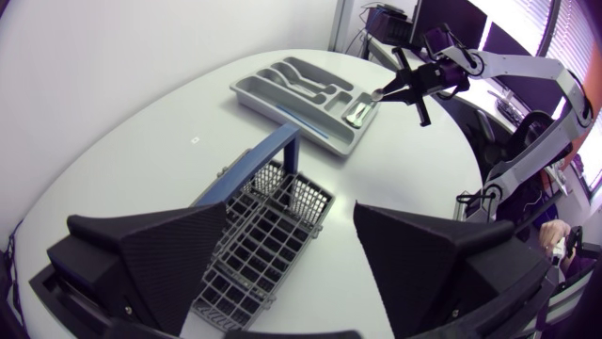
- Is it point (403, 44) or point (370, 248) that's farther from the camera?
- Point (403, 44)
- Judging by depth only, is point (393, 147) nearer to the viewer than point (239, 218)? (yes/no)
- No
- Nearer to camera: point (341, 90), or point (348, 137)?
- Point (348, 137)
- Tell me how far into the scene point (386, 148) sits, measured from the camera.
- 51.8 centimetres
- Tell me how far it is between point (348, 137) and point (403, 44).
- 112.1 centimetres
